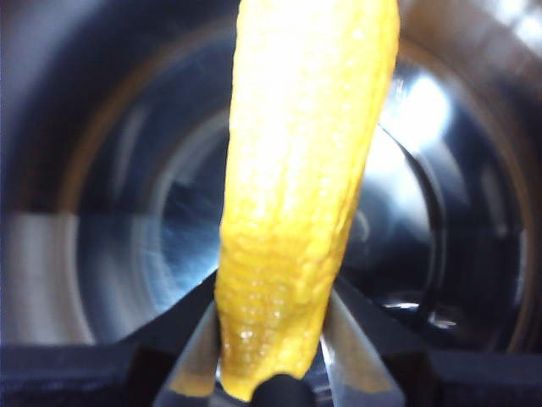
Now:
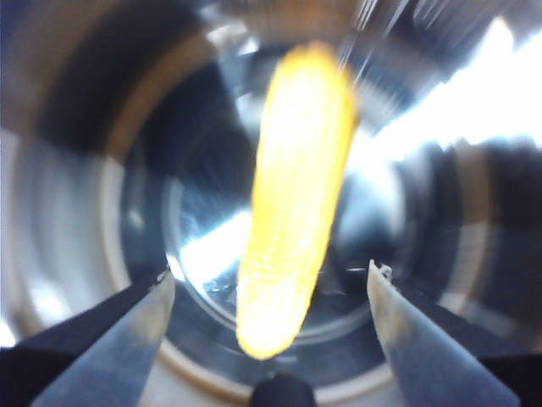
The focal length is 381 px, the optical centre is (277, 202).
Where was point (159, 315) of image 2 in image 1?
on the gripper
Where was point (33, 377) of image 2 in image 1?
on the gripper
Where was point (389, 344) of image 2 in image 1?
on the gripper
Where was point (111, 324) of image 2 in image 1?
on the gripper
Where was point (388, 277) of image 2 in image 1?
on the gripper
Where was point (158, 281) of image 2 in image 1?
on the gripper
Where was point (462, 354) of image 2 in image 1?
on the gripper
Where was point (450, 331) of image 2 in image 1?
on the gripper
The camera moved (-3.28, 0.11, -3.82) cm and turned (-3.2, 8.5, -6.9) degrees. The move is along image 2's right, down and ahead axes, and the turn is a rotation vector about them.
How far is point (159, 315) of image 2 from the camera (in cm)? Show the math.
Same point in image 1: it moves with the camera, so can't triangulate
Depth by eye ≈ 11.2 cm
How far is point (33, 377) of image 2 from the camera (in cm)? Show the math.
Same point in image 1: it moves with the camera, so can't triangulate
Depth by eye ≈ 6.2 cm
